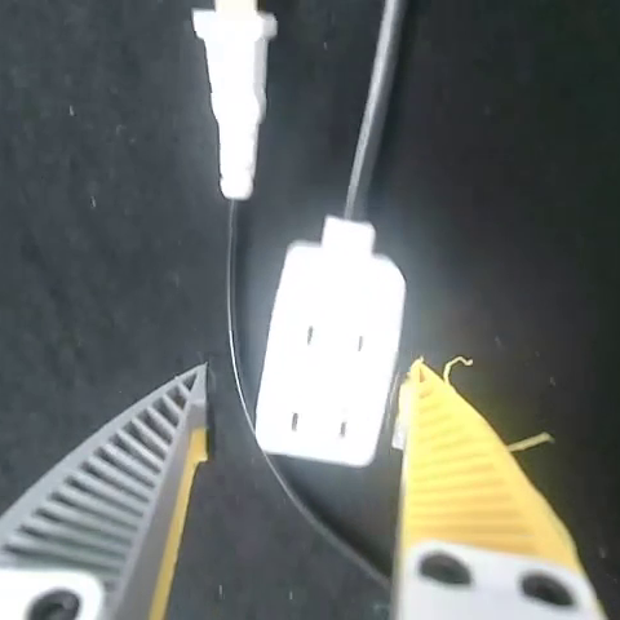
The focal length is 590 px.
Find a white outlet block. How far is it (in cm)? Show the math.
Location: (332, 355)
Endpoints: (314, 459), (353, 221)
Size in pixels = √((353 − 314)² + (459 − 221)²) = 241 px
True size ≈ 5.6 cm
Depth = focal length × true size ÷ size in pixels = 590 × 5.6 ÷ 241 = 13.7 cm
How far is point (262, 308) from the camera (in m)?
0.147
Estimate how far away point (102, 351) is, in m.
0.152
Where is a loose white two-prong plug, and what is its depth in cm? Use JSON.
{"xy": [235, 92], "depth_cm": 12.1}
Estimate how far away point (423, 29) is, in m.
0.131
